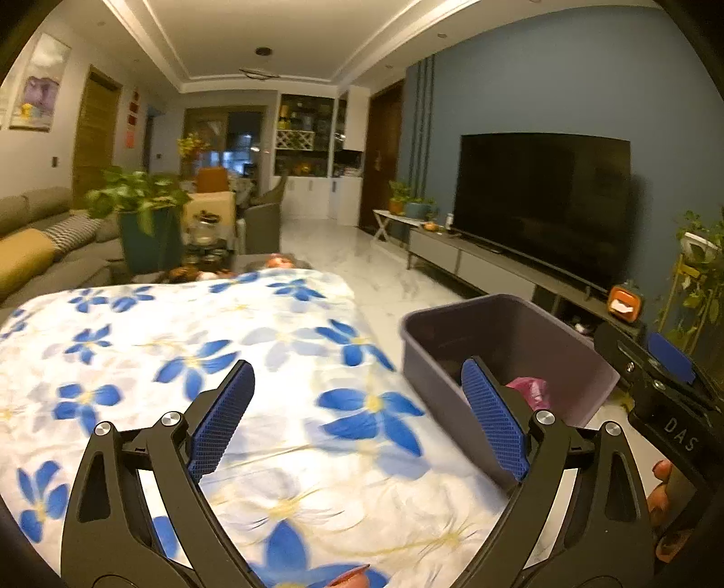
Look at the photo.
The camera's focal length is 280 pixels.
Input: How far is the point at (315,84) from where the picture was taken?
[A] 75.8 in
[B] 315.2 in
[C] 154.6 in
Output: C
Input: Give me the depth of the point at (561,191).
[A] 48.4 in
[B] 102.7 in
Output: A
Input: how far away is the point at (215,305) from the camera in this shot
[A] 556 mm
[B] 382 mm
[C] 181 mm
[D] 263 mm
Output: B
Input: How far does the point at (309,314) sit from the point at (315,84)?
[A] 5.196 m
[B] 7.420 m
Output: A
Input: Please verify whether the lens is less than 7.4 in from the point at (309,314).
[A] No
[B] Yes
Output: A
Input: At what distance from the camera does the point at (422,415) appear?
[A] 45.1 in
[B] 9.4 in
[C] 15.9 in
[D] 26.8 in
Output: B
